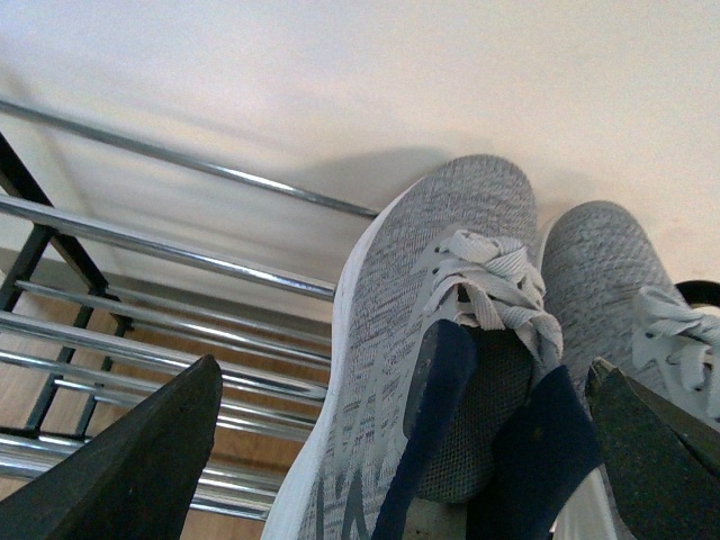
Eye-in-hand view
What lateral offset do the fingertips have to make up to be aligned with the sneaker @ (439, 264)? Use millimetres. Answer in JSON. Positive means right.
Answer: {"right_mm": 23}
Report the distance the sneaker @ (439, 264) lies ahead of the fingertips along the gripper's heading. Use millimetres. Answer in JSON.
Answer: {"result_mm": 80}
